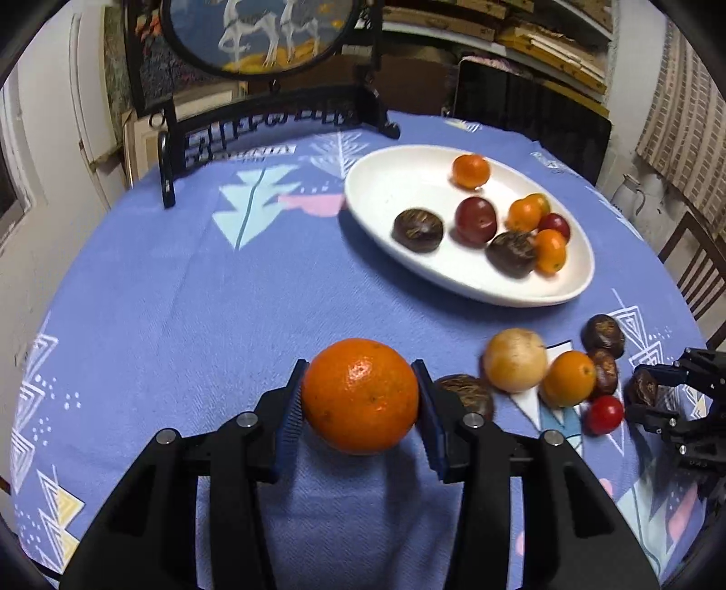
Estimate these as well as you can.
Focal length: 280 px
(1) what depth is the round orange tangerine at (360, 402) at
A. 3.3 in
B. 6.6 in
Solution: A
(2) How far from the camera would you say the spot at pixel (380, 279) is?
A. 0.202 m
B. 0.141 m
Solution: A
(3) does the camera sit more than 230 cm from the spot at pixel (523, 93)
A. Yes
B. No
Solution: B
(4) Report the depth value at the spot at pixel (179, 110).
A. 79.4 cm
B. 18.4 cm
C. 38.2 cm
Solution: A
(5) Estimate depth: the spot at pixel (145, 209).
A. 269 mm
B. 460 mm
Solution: A
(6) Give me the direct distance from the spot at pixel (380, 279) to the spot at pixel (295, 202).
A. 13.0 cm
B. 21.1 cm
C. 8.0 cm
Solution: A
